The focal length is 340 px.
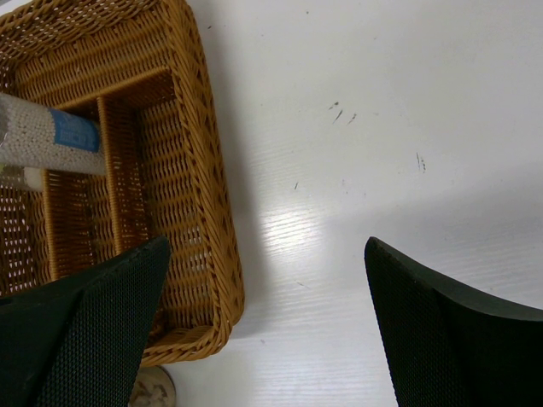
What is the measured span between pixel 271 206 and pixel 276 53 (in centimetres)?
15.9

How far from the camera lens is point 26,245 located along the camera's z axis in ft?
1.371

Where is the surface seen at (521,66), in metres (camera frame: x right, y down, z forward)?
(0.214, -0.118, 0.278)

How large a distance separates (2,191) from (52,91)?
0.137m

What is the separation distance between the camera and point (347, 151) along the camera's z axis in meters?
0.320

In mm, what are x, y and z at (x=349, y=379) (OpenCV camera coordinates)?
(73, 165, 311)

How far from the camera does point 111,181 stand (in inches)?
13.02

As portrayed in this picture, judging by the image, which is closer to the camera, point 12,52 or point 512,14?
point 512,14

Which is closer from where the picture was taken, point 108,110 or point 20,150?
point 20,150

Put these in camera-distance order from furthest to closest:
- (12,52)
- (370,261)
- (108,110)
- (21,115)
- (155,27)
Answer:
(12,52) > (155,27) > (108,110) > (21,115) > (370,261)

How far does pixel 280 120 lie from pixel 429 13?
16.9 cm

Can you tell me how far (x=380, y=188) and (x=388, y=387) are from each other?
0.181 meters

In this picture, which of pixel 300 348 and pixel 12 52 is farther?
pixel 12 52

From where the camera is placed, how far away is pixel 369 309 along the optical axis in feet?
1.011

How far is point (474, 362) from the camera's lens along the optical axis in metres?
0.064

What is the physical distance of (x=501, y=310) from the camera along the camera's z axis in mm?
68

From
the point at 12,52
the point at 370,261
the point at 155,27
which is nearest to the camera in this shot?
the point at 370,261

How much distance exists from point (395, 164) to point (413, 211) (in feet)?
0.150

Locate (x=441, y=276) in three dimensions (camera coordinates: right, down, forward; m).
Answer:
(0.050, 0.022, 0.097)

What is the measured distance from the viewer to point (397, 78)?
12.13 inches

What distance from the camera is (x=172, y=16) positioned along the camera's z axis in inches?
12.30

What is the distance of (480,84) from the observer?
28.7cm

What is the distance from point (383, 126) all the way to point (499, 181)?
10.8cm
